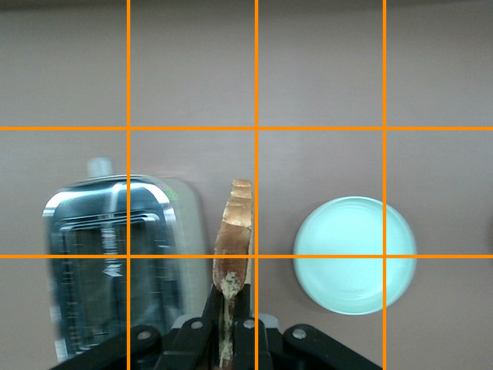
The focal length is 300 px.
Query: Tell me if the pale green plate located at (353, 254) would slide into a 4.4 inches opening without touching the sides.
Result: No.
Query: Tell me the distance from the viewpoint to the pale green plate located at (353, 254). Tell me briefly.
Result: The pale green plate located at (353, 254) has a depth from the camera of 20.2 inches.
